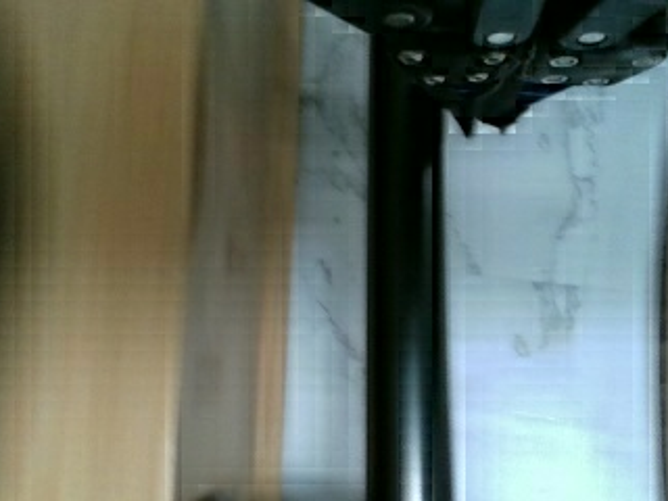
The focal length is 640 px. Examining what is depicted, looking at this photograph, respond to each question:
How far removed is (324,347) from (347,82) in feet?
0.34

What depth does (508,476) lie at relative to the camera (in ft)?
0.72

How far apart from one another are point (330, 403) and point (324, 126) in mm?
106

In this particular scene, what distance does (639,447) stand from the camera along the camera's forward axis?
8.54 inches

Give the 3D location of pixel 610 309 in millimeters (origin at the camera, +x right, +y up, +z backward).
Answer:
(98, -21, -227)

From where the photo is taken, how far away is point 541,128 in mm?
245

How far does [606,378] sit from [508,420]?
0.122 ft

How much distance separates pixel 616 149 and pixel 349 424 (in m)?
0.14

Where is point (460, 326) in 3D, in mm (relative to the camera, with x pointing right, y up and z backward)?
(46, -28, -232)

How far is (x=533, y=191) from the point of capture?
0.24 m

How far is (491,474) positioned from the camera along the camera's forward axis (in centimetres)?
22.0

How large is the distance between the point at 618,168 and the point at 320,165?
0.367 ft

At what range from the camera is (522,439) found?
22.2 centimetres

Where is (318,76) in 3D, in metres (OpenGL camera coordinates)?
(-0.006, 0.070, -0.257)

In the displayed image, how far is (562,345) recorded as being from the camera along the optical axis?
226 millimetres

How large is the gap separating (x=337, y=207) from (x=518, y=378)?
0.298ft

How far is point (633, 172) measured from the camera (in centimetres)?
23.6

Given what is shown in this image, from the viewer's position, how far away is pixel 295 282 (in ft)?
0.79
